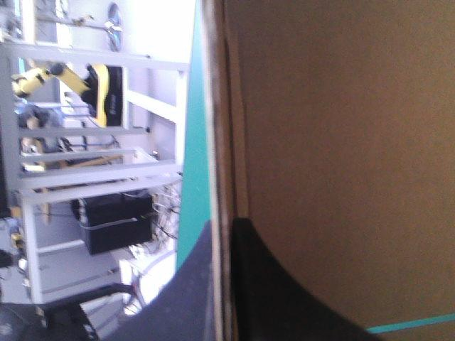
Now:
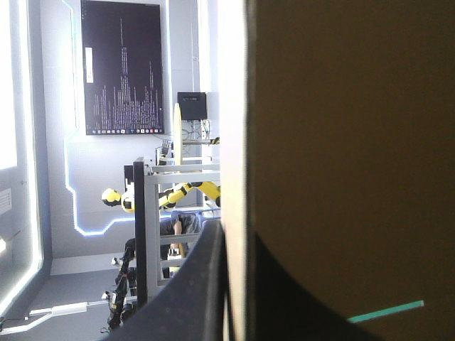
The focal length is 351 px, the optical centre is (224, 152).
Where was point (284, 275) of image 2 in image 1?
on the gripper
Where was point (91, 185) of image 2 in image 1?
out of view
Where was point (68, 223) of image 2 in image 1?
out of view
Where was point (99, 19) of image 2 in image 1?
out of view
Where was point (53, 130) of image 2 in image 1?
out of view
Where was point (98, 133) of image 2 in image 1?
out of view
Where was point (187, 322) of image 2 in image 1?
on the gripper
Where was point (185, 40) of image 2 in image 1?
out of view
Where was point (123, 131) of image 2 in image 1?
out of view
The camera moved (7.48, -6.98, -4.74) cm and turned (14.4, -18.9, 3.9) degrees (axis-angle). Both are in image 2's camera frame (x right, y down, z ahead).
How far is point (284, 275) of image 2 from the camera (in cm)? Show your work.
Match in image 1: it moves with the camera, so can't triangulate
Depth by eye: about 8.1 cm
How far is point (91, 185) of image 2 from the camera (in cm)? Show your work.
Match in image 1: out of view, so can't triangulate
Depth by eye: about 446.8 cm
